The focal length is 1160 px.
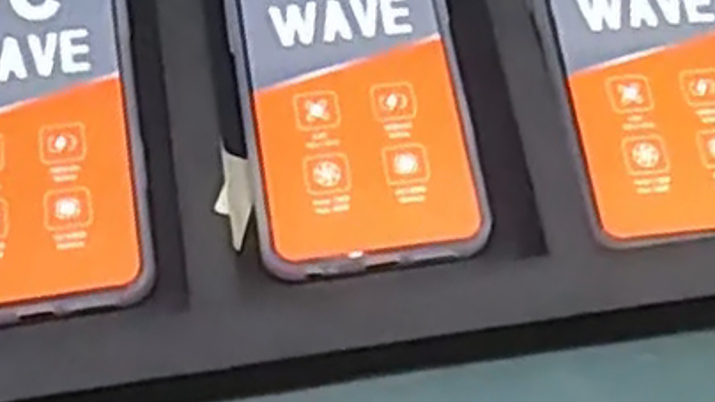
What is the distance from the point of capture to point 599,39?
16.74 inches

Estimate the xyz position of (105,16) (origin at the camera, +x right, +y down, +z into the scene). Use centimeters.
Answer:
(-9.2, -6.7, 42.1)

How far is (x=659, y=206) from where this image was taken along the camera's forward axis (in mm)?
401

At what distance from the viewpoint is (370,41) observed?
0.423m

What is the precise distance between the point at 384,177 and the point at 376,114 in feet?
0.081

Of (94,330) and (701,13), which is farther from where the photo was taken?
(701,13)

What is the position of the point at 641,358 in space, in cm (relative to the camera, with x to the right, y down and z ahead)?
(9.6, 5.3, 39.5)

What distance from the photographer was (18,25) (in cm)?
41.7

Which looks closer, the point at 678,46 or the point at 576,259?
the point at 576,259

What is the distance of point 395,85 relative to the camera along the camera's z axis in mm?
414

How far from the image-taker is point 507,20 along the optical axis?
0.424m

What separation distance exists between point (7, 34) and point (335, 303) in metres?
0.157

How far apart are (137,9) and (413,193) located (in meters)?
0.122

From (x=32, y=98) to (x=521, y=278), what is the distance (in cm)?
18.1

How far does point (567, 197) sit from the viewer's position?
1.290 ft

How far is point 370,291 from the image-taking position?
0.374 meters

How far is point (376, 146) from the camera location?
1.325 ft

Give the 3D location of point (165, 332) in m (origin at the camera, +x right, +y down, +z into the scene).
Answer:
(-0.061, 0.042, 0.371)

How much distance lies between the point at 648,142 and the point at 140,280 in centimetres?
18.2

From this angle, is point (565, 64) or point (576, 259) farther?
point (565, 64)

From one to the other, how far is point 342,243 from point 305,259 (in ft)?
0.045
